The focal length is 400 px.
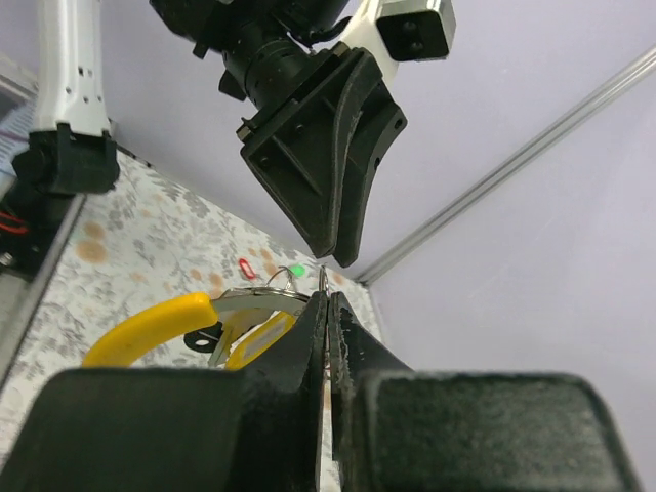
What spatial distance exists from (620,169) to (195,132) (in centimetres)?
84.5

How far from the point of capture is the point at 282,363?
0.08 metres

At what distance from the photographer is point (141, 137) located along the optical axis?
77.7cm

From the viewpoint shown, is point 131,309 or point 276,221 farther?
point 276,221

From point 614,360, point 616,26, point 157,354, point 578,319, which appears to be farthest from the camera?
point 616,26

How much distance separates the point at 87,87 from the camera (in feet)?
1.44

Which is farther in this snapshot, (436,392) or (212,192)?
(212,192)

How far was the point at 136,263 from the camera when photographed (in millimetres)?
586

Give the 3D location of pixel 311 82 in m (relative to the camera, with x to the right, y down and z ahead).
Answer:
(-0.013, -0.105, 0.251)

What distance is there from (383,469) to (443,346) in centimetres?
92.8

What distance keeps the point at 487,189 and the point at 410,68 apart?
37.4 cm

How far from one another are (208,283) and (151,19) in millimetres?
439

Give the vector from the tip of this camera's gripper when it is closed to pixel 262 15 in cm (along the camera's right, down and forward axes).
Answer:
(-5.2, -19.8, 15.4)

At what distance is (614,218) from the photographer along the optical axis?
757 mm

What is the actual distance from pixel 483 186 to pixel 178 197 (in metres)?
0.70

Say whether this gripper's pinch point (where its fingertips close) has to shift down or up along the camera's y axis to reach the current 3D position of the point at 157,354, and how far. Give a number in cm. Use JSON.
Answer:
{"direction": "down", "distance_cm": 11.7}

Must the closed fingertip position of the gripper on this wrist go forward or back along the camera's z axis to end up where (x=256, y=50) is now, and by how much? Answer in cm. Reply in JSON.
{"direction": "forward", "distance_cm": 14.1}

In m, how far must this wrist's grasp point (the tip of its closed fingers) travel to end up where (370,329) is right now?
0.86

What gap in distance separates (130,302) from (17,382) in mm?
164

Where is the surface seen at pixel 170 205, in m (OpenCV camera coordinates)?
(-0.290, -0.081, 0.721)

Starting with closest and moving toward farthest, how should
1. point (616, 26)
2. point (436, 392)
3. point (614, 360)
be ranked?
point (436, 392), point (614, 360), point (616, 26)

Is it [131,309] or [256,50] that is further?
[131,309]

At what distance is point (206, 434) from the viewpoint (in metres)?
0.03

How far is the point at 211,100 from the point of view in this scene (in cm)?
75.1

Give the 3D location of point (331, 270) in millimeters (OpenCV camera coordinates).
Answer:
(0, 49, 1019)

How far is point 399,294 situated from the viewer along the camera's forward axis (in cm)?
106.3

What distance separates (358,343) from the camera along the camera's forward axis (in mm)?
94
